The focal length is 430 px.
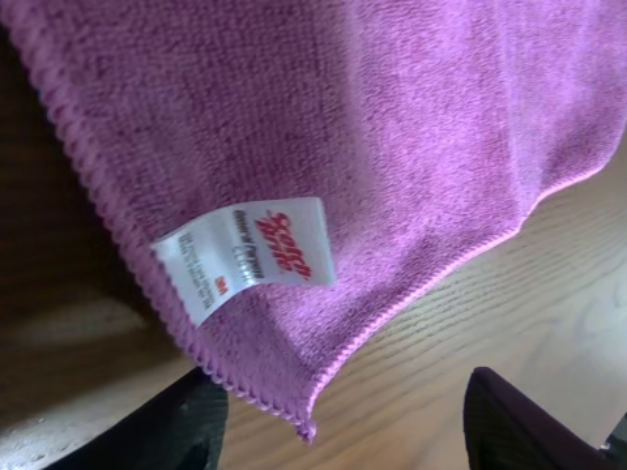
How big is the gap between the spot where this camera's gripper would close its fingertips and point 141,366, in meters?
0.04

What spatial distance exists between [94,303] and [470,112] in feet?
0.38

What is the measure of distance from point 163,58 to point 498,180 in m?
0.12

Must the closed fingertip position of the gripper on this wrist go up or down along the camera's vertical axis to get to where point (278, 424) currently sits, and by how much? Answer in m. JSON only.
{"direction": "down", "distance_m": 0.024}

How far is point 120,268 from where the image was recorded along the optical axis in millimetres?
89

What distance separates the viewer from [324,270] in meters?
0.08

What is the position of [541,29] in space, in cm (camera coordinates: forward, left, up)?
(15.3, -8.6, 7.7)

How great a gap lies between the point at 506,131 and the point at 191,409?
0.429 feet

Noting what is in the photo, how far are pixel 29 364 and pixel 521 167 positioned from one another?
157 millimetres

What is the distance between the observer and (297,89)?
9.5cm

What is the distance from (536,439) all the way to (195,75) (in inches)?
3.34

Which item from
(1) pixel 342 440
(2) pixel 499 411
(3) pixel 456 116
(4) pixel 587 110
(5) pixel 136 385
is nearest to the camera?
(2) pixel 499 411

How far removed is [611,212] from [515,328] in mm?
134

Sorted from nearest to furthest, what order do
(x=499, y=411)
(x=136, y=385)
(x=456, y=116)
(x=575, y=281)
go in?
1. (x=499, y=411)
2. (x=136, y=385)
3. (x=456, y=116)
4. (x=575, y=281)

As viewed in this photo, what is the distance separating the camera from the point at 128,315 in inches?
3.65

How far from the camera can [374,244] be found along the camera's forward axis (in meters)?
0.12

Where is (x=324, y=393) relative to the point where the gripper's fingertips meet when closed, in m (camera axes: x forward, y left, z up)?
(0.045, 0.002, -0.019)

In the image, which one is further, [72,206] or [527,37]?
[527,37]

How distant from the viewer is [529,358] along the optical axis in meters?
0.26

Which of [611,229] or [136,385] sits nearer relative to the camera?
[136,385]

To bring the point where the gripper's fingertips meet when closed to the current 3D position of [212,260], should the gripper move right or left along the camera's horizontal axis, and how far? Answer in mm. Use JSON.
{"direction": "left", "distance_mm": 26}

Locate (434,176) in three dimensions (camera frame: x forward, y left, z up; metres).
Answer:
(0.129, -0.038, 0.018)

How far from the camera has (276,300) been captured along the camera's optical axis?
0.10 m

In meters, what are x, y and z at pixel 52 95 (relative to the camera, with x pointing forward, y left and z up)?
(0.067, 0.039, 0.021)

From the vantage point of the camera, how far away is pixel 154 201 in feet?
0.26

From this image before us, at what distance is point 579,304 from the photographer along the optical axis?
294 millimetres

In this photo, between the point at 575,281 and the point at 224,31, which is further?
the point at 575,281
